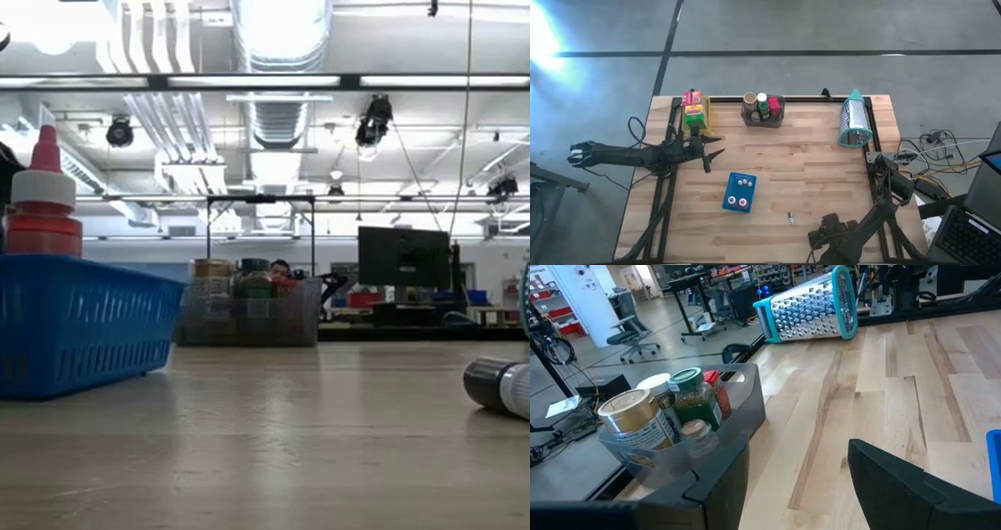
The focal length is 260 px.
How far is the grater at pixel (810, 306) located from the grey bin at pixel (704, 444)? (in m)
0.43 m.
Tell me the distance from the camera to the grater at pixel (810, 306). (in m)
0.59 m.
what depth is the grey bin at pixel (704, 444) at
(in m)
0.29 m.
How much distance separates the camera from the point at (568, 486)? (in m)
1.88 m.
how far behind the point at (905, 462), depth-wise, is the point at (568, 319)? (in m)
5.49 m.
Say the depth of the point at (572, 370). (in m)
3.69 m.
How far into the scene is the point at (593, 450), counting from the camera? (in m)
2.23 m.
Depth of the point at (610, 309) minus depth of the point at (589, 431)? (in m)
2.46 m.
